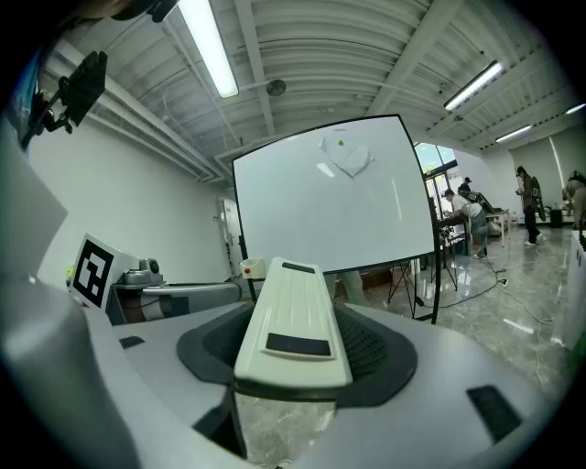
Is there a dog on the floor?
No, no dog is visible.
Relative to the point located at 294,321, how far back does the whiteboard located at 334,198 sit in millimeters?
Looks like 674mm.
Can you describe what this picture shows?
A fisheye view of a bright indoor workspace shows a pale gripper-like device with dark pads in front, a large white board behind it, and several people off to the right.
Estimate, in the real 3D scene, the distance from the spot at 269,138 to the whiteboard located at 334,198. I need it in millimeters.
The distance is about 1876mm.
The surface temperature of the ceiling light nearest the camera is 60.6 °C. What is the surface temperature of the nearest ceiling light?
Its surface temperature is 60.6 °C.
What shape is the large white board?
The board is roughly rectangular.
